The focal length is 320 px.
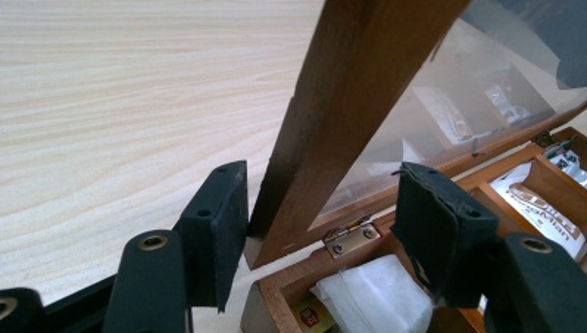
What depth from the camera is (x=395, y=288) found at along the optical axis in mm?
122

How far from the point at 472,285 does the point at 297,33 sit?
0.334 metres

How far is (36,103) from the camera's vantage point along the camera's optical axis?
0.203m

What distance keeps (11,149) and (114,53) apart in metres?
0.114

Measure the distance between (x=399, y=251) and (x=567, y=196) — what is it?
0.419ft

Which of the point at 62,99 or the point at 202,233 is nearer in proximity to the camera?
the point at 202,233

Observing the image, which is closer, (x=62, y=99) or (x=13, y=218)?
(x=13, y=218)

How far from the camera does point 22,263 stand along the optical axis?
0.140 metres

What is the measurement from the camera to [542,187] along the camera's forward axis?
190mm

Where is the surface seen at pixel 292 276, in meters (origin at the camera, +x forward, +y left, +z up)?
(0.110, 0.000, -0.038)

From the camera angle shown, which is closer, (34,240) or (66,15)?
(34,240)

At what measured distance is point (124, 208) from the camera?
0.168 m

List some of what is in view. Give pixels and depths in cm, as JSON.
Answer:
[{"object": "hinge", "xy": [352, 239], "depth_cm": 12.6}]

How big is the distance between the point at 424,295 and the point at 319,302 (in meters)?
0.040

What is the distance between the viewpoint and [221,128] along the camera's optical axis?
0.224 meters

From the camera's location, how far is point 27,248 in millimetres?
144

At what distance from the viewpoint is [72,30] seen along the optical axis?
0.265m

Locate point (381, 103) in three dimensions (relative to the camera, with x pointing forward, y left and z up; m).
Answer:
(0.056, -0.016, 0.011)
